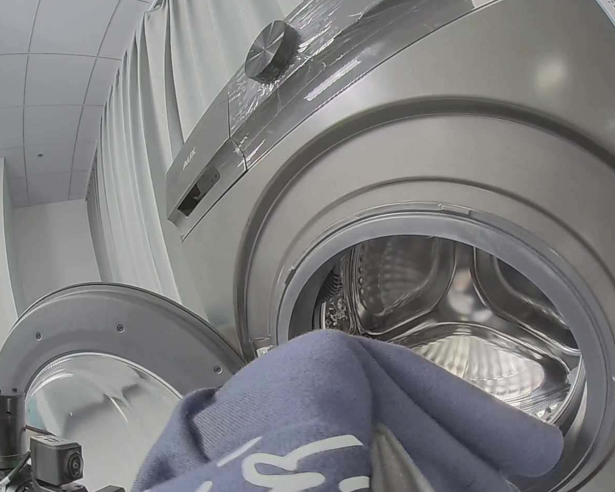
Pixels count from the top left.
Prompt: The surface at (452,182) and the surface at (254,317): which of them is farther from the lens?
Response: the surface at (254,317)

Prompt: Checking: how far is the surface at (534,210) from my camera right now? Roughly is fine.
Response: 13 centimetres

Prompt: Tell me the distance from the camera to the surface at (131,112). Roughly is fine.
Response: 162 centimetres

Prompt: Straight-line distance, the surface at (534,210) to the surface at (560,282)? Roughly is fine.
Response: 5 centimetres

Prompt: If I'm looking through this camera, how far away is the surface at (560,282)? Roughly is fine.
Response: 12 centimetres

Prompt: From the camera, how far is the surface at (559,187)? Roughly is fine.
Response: 12 centimetres

